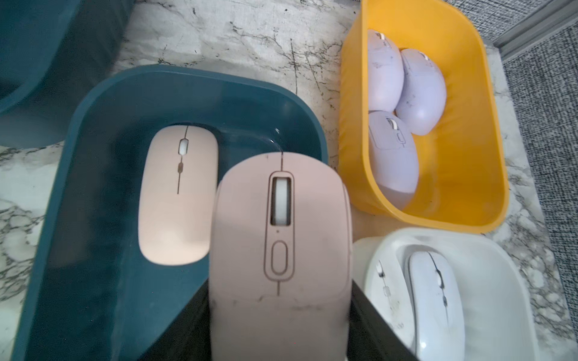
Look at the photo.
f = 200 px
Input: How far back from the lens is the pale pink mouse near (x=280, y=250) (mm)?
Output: 70 millimeters
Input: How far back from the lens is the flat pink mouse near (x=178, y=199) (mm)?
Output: 154 millimeters
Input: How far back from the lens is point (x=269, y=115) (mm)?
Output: 189 millimeters
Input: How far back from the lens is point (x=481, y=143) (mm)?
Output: 222 millimeters
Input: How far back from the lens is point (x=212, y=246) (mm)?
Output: 73 millimeters
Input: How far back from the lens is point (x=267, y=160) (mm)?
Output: 81 millimeters
